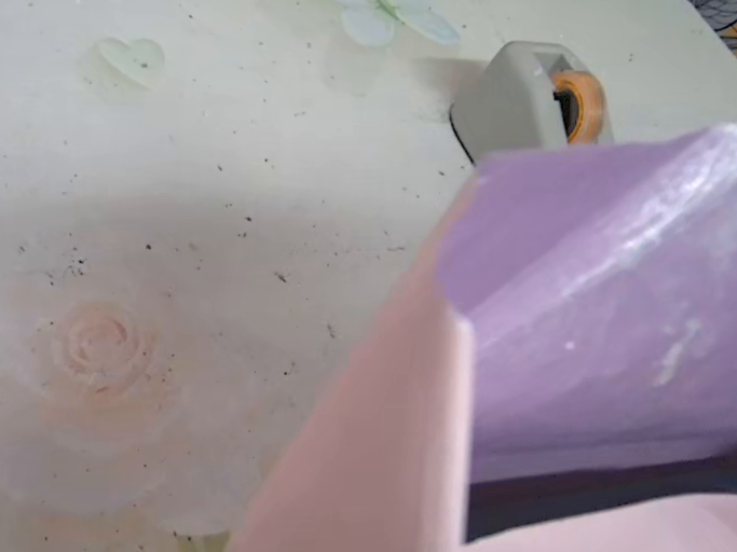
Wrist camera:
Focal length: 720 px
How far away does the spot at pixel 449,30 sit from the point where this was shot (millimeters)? 502
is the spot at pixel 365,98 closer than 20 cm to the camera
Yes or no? No.
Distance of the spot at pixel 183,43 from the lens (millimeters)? 377
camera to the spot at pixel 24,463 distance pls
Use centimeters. 21.7
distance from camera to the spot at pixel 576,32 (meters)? 0.576
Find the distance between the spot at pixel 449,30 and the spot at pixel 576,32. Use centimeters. 12.1
